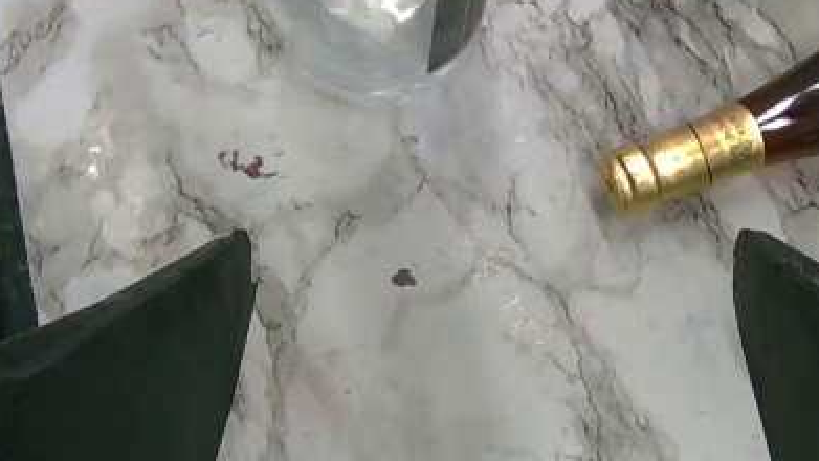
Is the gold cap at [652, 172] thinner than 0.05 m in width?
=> Yep
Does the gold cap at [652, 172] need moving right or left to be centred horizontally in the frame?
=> Left
